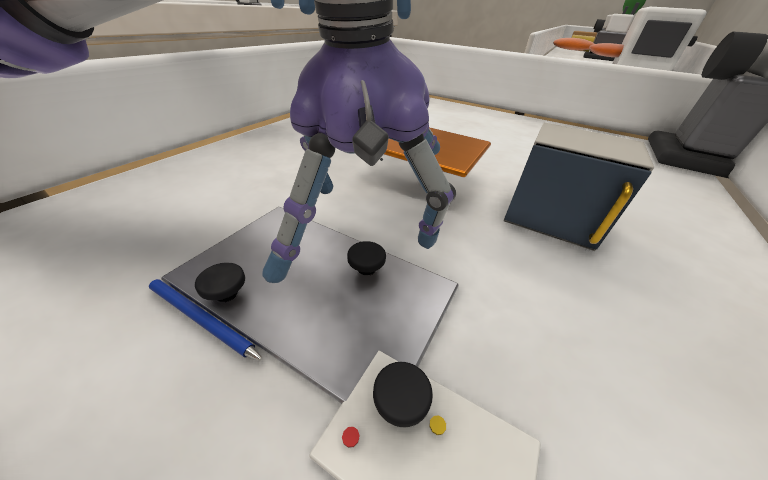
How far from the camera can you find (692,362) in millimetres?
348

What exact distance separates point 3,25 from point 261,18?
384.5 centimetres

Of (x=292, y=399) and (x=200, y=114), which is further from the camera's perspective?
(x=200, y=114)

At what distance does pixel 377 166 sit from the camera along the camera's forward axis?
28.13 inches

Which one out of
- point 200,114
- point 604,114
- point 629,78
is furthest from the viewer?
point 604,114

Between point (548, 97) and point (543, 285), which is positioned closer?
point (543, 285)

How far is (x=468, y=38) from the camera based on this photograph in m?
6.209

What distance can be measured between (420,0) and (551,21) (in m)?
2.764

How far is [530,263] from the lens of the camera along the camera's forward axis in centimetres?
46.9

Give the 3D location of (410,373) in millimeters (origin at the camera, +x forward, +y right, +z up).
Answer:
(278, 26, -130)

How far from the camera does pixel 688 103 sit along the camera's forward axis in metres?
0.916

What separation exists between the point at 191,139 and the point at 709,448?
1045 millimetres

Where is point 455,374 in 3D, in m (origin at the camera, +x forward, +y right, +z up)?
(0.320, 0.080, -0.151)

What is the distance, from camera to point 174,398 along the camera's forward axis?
0.936 ft

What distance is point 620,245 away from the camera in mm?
520

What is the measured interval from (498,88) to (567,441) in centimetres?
122.7

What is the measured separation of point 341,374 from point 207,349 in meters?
0.159

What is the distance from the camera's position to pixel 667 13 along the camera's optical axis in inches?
76.12

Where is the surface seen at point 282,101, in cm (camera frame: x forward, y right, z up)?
(94.0, -33.4, 45.6)

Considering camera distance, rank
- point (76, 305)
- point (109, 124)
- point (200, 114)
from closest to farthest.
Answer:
point (76, 305) → point (109, 124) → point (200, 114)

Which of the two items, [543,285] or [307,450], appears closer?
[307,450]

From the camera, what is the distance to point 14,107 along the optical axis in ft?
1.569

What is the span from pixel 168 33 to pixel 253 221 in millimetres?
3067
